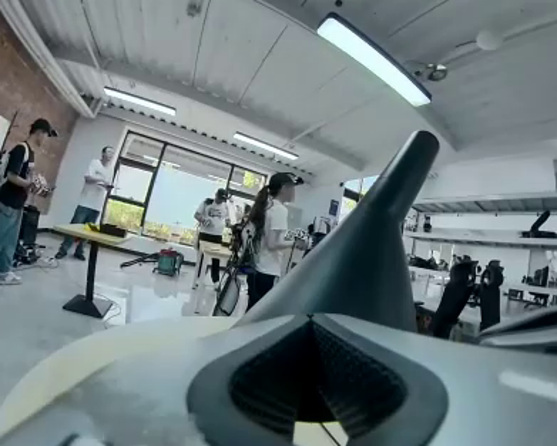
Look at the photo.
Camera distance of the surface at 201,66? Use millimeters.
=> About 2089mm.
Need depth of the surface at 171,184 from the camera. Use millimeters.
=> I'd estimate 4169mm.
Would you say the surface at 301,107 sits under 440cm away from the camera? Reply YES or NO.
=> YES
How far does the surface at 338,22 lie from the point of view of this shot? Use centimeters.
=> Somewhere near 95.0cm.
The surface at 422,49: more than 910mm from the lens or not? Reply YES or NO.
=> YES
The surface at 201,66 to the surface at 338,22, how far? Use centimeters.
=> ~181.1cm
